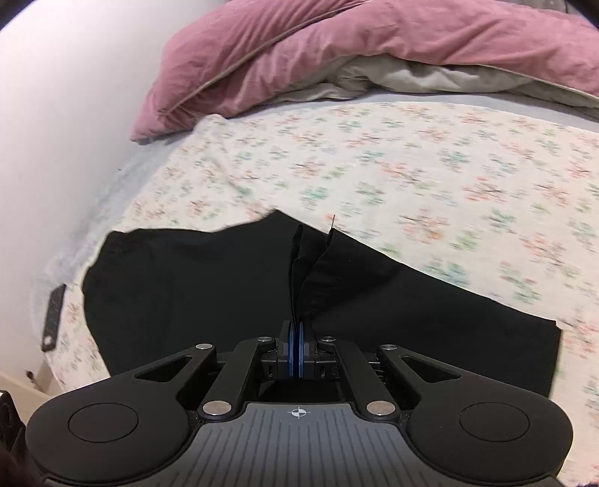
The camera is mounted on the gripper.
Need depth of the pants at [225, 296] from the camera. Use mm. No need to be exact. Format: JSON
Answer:
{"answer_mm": 295}
Determine whether point [329, 191] or point [472, 259] is closer to the camera. Format: JSON
Answer:
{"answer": "point [472, 259]"}
Point [149, 45] farther than the sheet at [412, 169] by? Use mm. No need to be exact. Format: JSON
Answer:
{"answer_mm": 540}
Point [152, 279] or point [395, 353], farther from camera? Format: JSON
Answer:
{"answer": "point [152, 279]"}
Give the depth of point [130, 266] relative to the camera. Use mm. No need to be exact. Format: JSON
Answer:
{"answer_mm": 378}
Compute the depth of point [489, 120] in camera coordinates. Use mm. No need to be exact. Format: JSON
Answer:
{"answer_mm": 357}
